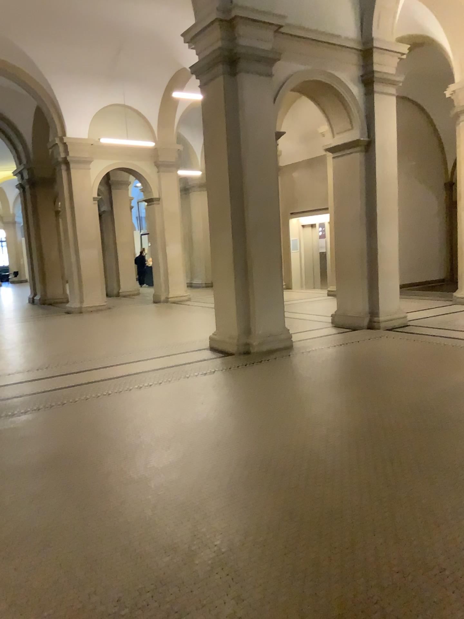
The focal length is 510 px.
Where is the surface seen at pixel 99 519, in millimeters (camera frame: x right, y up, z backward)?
(-768, -1264, -2988)

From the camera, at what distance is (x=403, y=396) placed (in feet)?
15.5

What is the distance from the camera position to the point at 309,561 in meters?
2.50

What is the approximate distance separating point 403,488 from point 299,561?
3.22 feet

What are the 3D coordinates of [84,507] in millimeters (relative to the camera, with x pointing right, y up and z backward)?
(-898, -1258, -3148)

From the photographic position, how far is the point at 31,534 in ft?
9.43

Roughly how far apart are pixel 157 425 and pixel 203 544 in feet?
6.19

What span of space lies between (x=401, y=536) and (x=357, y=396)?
2.25m

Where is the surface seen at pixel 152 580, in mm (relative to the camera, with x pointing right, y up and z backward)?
(-370, -1306, -2414)

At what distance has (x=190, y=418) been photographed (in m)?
4.64

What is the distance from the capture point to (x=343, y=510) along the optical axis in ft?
9.66

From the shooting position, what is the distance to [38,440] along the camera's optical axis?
4348 mm

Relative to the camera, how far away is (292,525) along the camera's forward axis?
2822mm

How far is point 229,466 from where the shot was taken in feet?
11.8

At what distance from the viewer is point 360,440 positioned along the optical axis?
390 centimetres

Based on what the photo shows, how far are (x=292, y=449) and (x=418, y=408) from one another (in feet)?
4.35
